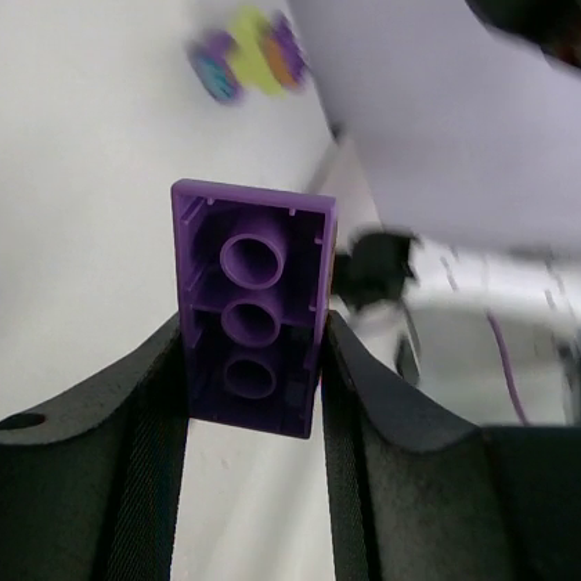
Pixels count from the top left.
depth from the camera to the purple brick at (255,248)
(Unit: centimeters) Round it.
Its depth is about 12 cm.
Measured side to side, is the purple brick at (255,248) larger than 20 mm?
Yes
